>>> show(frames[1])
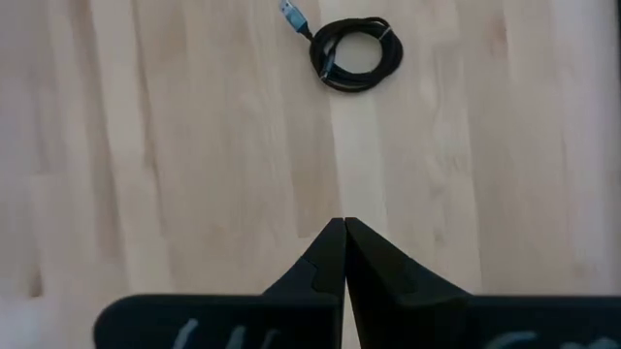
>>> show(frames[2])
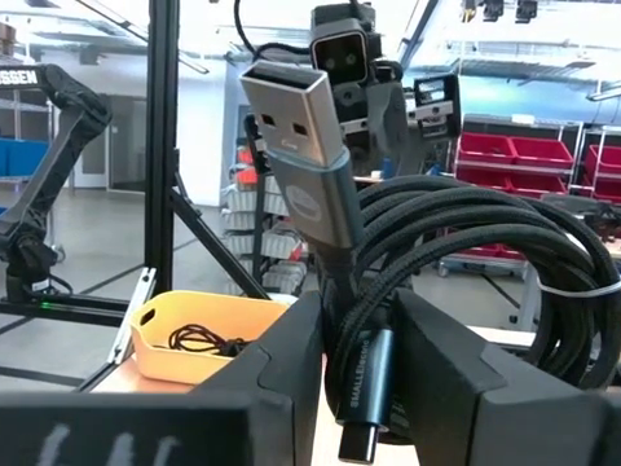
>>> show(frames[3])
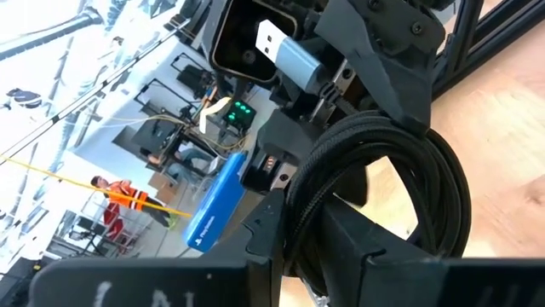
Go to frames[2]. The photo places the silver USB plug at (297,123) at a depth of 2.9 inches.
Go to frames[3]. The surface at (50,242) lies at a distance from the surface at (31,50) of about 111.5 inches.
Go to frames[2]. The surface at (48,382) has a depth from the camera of 73.1 inches.
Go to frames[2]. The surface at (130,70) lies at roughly 182.9 inches from the camera.
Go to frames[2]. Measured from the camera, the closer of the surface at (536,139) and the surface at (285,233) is the surface at (285,233).
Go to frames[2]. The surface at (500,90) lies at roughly 180.8 inches from the camera.
